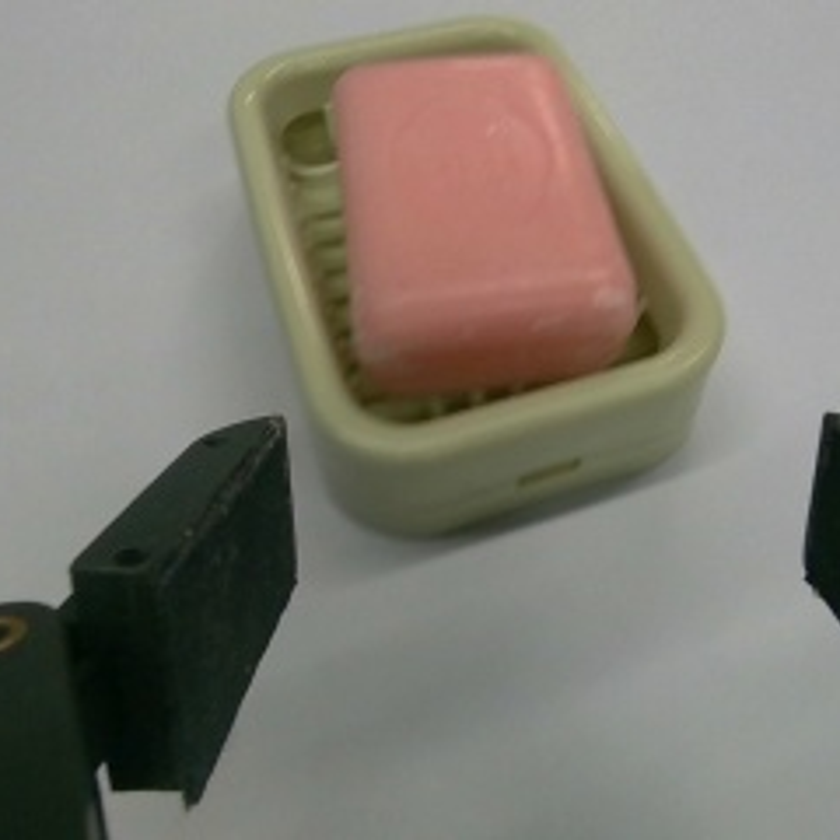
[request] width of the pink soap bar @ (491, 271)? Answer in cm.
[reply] 5.1 cm
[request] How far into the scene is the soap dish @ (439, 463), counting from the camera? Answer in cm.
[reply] 13.8 cm
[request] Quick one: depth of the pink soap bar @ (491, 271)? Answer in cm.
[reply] 13.8 cm
